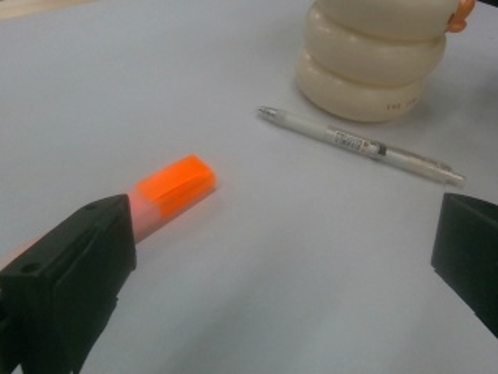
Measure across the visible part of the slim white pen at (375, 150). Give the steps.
Actual size ≈ 14.6 cm
Opposite edges: (258, 109), (462, 180)
Size in pixels = √((462 − 258)² + (180 − 109)²) = 216 px
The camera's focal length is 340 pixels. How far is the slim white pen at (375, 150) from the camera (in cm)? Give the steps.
Depth = focal length × actual size ÷ size in pixels = 340 × 14.6 ÷ 216 = 23.0 cm
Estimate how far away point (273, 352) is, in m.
0.147
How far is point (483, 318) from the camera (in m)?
0.076
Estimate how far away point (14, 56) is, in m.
0.274
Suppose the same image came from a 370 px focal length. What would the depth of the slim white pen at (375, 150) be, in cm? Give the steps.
Depth = focal length × actual size ÷ size in pixels = 370 × 14.6 ÷ 216 = 25.0 cm
